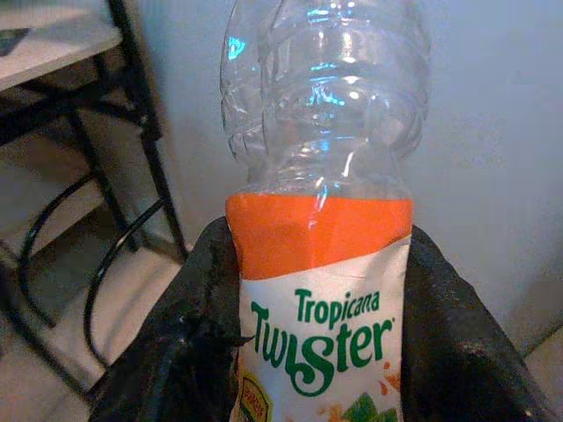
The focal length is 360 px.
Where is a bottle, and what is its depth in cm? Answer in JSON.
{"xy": [319, 219], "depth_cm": 6.2}
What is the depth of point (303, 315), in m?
0.062
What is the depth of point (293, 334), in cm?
6.3
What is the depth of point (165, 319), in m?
0.059
